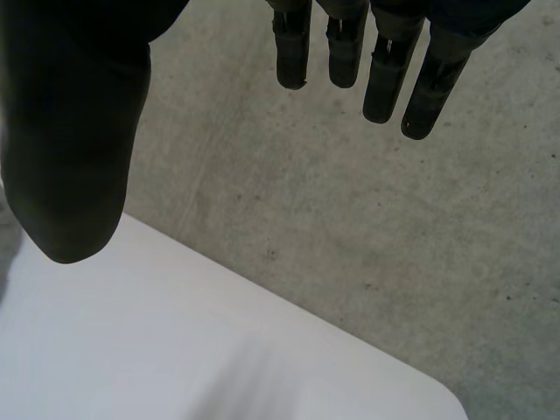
est. distance the surface at (x=399, y=267) to the surface at (x=451, y=381)	250 millimetres.
the surface at (x=451, y=381) camera distance	668 millimetres.
depth of the surface at (x=325, y=382)	523 millimetres.
depth to the surface at (x=53, y=278)	474 millimetres.
more distant of the surface at (x=67, y=297) / the surface at (x=399, y=267)	The surface at (x=399, y=267).
distance the surface at (x=405, y=140) to the surface at (x=325, y=382)	435 millimetres.
depth reading for the surface at (x=405, y=140)	630 millimetres.
